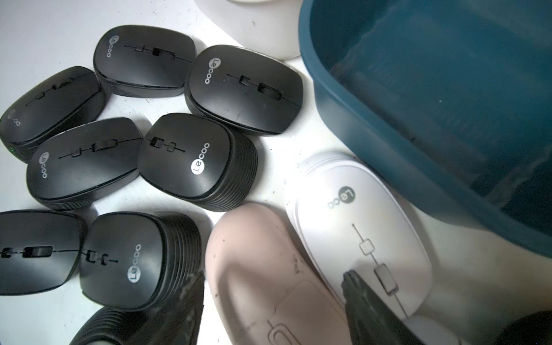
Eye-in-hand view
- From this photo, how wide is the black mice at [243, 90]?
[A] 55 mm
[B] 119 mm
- A
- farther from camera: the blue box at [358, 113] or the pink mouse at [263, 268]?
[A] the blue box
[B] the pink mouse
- B
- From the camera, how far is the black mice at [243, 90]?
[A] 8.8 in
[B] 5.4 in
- B
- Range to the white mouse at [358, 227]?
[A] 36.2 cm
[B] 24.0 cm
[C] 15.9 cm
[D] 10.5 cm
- D
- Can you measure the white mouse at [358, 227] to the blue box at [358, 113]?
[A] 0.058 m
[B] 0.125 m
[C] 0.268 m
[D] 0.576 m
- A
